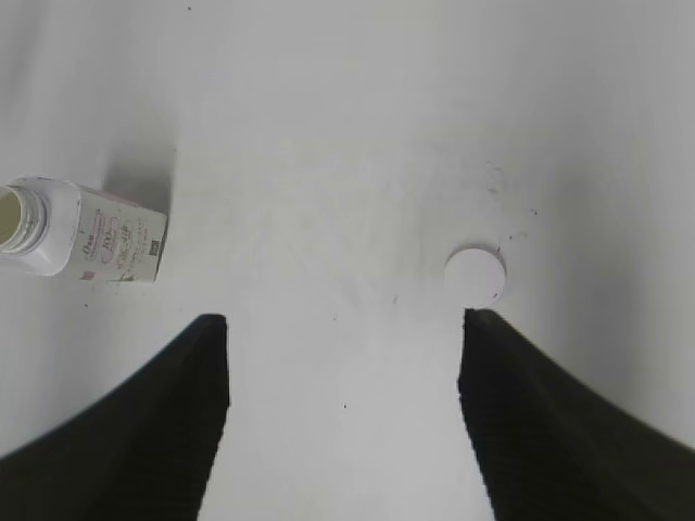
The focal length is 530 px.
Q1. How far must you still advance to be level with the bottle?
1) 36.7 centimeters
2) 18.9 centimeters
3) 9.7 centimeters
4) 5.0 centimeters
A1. 2

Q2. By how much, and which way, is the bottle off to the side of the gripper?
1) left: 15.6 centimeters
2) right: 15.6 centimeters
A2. 1

